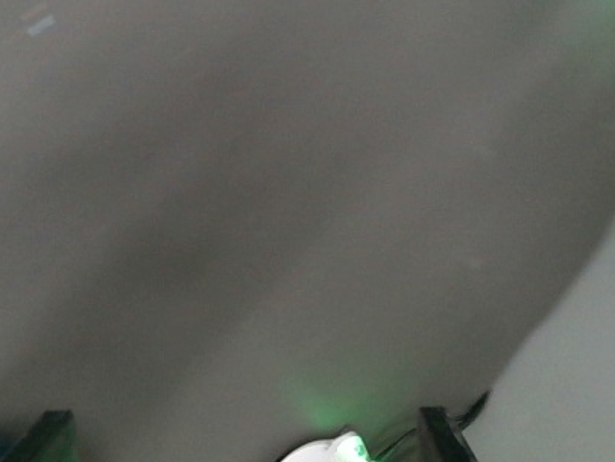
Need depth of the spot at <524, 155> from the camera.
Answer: about 79.7 cm
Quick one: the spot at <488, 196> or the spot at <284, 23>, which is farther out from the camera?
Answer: the spot at <488, 196>
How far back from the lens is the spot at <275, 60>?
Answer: about 54.5 cm
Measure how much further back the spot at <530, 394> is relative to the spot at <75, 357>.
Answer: about 37.8 cm
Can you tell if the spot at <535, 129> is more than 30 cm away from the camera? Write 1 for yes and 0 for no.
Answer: 1
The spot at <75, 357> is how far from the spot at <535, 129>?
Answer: about 63.4 cm
